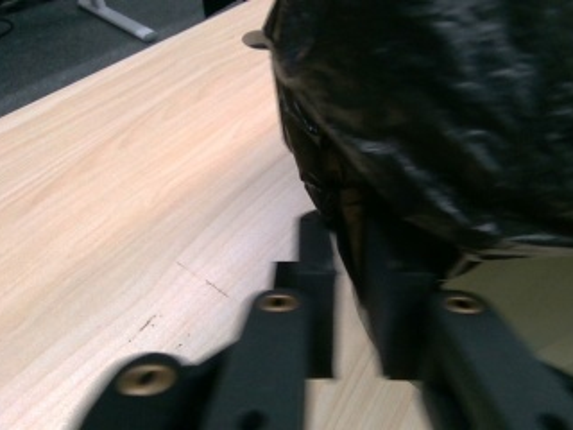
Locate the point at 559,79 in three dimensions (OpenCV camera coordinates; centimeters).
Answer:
(4.9, -2.4, 6.6)

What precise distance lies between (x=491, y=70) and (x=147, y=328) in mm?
235

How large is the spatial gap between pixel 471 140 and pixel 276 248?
22.0 cm

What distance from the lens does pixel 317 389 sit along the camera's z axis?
0.730 ft

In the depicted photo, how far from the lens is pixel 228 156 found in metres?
0.343

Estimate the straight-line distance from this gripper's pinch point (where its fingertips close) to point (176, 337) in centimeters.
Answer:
16.7

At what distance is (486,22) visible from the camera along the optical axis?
0.218 feet

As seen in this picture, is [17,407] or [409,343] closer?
[409,343]

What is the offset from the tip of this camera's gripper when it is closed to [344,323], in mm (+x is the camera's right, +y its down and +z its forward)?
(21, 62, 135)

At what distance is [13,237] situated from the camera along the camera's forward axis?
0.940 feet

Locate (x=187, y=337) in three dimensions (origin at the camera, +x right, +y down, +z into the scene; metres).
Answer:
(-0.060, 0.075, 0.241)

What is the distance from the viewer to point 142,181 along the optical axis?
322 mm

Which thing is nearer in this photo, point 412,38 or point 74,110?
point 412,38

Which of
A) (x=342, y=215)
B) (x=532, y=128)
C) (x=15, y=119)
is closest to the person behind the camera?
(x=532, y=128)

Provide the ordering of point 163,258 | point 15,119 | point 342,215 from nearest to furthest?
point 342,215 < point 163,258 < point 15,119

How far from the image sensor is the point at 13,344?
0.782 ft

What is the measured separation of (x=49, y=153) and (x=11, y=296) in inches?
5.36

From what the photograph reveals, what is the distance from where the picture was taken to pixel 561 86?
2.58 inches

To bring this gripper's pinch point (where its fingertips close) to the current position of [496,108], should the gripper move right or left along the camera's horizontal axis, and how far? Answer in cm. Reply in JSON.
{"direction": "right", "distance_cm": 2.1}

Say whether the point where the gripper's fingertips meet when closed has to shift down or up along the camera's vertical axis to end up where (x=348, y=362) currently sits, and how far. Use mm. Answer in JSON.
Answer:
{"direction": "down", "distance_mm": 82}

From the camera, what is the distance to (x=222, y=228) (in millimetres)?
294

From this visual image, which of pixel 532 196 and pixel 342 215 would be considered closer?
pixel 532 196

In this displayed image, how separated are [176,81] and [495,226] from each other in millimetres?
400

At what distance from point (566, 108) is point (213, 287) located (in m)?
0.230

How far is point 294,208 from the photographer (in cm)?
30.7

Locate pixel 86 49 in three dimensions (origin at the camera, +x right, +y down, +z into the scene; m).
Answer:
(-0.843, -0.703, 1.696)

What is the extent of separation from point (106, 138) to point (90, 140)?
0.044ft
